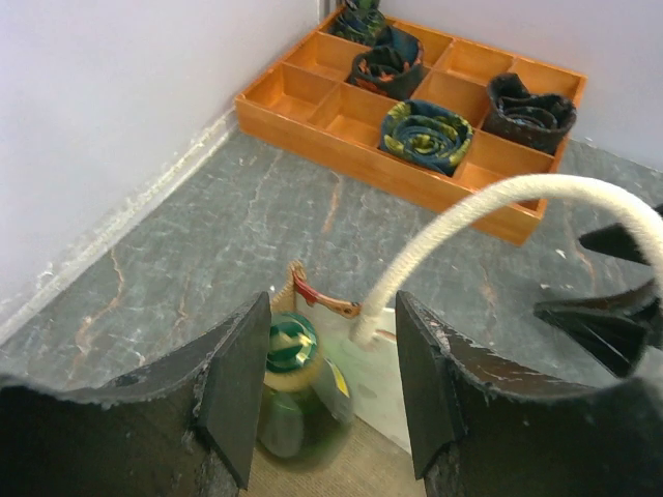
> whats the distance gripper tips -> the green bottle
~7.1 centimeters.
